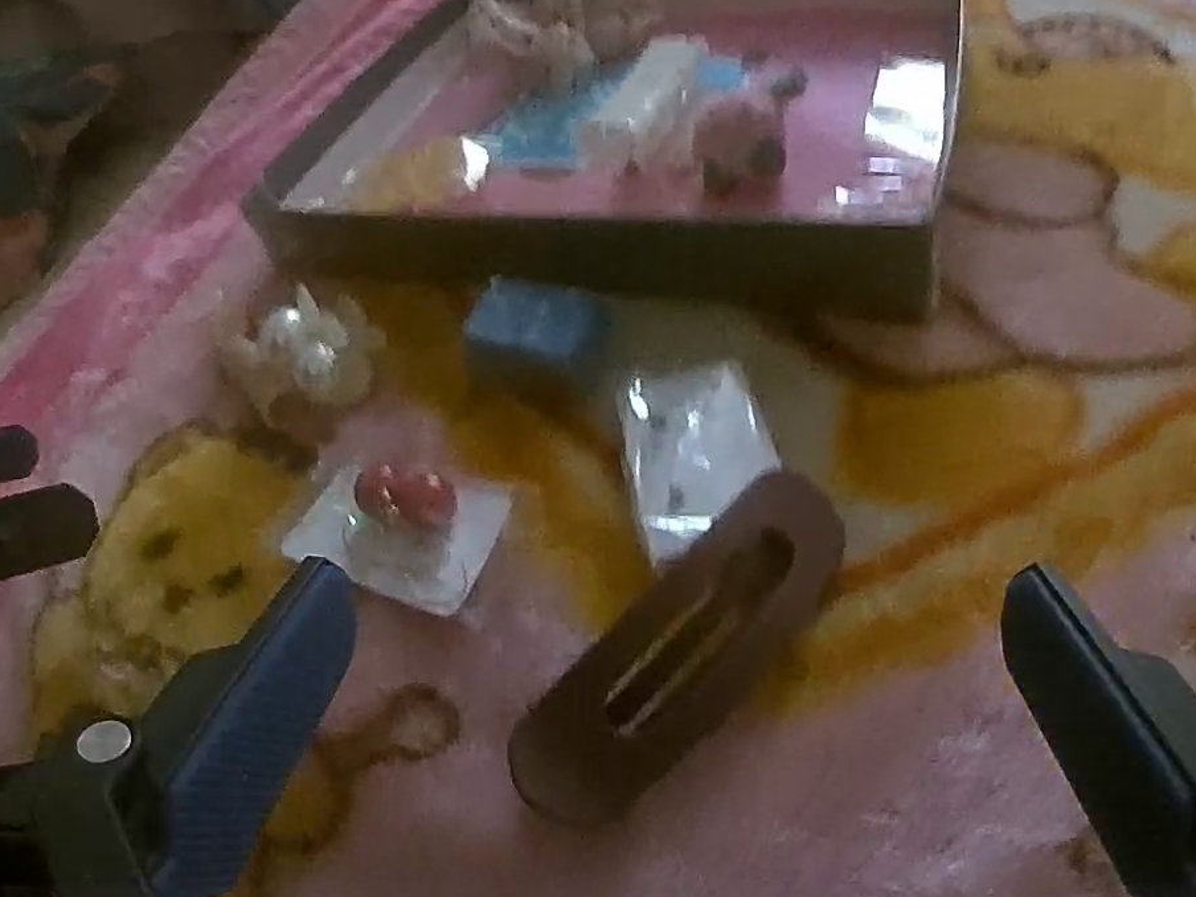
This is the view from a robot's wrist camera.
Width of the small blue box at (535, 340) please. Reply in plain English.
It's about 4.5cm across.
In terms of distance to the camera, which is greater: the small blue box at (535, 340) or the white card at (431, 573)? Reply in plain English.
The small blue box, by depth.
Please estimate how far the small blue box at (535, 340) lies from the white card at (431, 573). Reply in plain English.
About 7.9cm.
